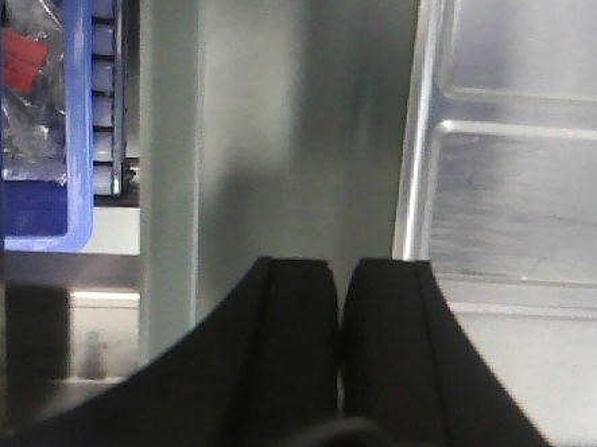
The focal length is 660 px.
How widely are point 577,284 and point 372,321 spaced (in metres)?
0.10

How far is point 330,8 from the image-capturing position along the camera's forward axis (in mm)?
151

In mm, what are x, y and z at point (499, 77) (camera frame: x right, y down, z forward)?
(49, -35, 158)

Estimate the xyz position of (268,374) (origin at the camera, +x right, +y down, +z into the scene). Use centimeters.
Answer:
(-0.4, 1.9, 8.5)

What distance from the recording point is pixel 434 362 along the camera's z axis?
8.6 cm

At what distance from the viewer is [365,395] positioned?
0.265 feet

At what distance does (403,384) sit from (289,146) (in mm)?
89

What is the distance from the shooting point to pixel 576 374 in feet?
0.58

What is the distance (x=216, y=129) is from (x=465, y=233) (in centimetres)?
6.7

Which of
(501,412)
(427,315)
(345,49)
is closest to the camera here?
(501,412)

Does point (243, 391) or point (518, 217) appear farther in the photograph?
point (518, 217)

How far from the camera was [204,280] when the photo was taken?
169 millimetres

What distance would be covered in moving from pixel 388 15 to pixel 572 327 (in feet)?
0.31

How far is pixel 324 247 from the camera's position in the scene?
6.61 inches

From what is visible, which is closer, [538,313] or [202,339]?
[202,339]

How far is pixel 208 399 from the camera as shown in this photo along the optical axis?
7.4cm

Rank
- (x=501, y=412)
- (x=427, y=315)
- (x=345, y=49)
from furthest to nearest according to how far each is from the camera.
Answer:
(x=345, y=49), (x=427, y=315), (x=501, y=412)

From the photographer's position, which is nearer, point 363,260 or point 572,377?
point 363,260

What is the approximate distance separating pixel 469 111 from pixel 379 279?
0.07m

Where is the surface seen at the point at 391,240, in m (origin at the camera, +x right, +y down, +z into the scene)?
(0.023, 0.004, 0.168)

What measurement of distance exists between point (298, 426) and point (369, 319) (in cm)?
2.3

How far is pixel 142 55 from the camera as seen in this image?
0.15 m

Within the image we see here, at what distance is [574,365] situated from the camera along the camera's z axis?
178 mm
